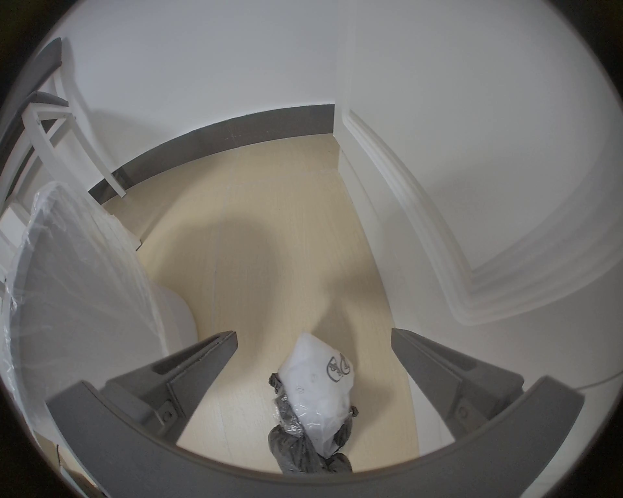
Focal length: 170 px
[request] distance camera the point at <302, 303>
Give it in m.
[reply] About 0.233 m from the camera.
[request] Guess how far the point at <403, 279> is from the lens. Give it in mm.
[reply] Its depth is about 165 mm.
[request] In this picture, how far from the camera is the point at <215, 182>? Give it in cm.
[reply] I'd estimate 37.4 cm.
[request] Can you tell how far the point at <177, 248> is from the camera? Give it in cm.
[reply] Maybe 28.4 cm.
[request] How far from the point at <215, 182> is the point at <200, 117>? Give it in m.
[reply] I'd say 0.220 m.
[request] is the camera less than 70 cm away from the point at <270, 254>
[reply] Yep.
